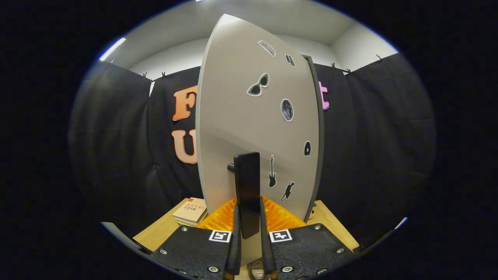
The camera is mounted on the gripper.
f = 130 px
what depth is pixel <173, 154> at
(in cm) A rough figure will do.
Roughly 89 cm.

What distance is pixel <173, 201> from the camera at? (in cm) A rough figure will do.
88 cm from the camera.

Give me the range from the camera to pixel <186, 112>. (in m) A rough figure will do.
Looks like 0.86 m.

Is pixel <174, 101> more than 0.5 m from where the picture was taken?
Yes.

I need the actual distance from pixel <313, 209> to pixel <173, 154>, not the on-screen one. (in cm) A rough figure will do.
Somewhere around 117 cm.

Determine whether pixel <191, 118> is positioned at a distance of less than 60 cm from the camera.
No.

